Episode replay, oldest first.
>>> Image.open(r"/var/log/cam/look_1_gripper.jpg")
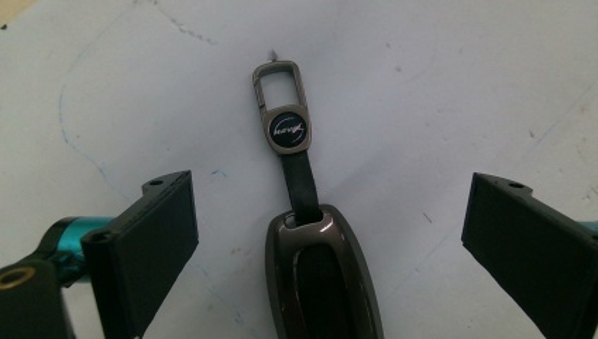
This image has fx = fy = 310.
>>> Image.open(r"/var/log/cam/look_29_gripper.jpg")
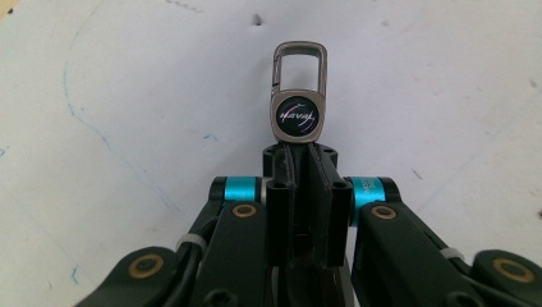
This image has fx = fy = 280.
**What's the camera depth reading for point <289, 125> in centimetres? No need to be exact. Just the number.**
9

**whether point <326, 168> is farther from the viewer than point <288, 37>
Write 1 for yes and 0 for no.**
0

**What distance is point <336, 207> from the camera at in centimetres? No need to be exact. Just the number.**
7

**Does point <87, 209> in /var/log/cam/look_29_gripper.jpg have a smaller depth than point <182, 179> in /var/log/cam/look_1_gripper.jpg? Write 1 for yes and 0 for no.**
0

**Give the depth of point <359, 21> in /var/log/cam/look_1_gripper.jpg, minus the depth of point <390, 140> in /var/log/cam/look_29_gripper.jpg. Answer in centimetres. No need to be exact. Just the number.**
2

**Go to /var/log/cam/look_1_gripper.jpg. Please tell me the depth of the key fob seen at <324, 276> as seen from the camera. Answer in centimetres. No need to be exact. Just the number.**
12

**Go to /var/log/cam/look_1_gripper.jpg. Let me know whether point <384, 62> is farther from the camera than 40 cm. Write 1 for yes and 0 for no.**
0

